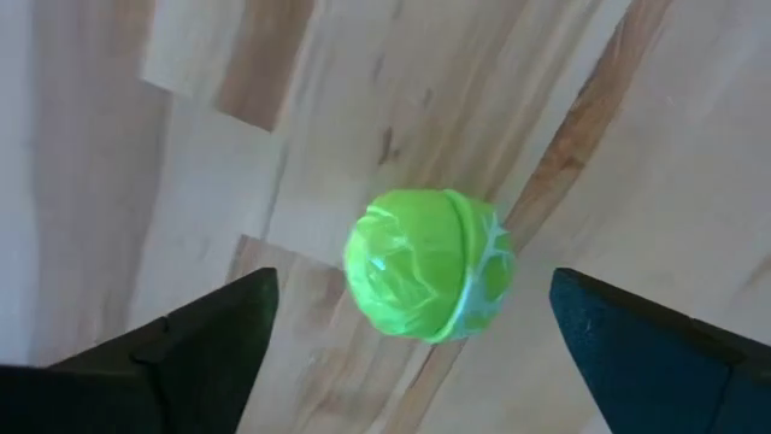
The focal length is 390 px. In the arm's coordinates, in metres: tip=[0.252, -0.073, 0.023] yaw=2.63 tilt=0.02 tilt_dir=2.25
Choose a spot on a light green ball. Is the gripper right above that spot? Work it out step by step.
Light green ball: at (429, 257)
Going straight down, the gripper lands at: (424, 288)
Error right in the image ≈ 0.001 m
Error up in the image ≈ 0.010 m
Image right, in the arm's axes = (cos(yaw), sin(yaw)) = (cos(2.63), sin(2.63)) = (-0.872, 0.490)
Image up, in the arm's axes = (-sin(yaw), cos(yaw)) = (-0.490, -0.872)
Move = error right × image right + error up × image up = 0.001 × (-0.872, 0.490) + 0.010 × (-0.490, -0.872) = (-0.006, -0.008) m
Goal = tip + move = (0.252, -0.073) + (-0.006, -0.008) = (0.246, -0.081) m
Length of the move = √((-0.006)² + (-0.008)²) = 0.010 m
Lined up (within 0.02 m)? 0.010 < 0.02, so yes
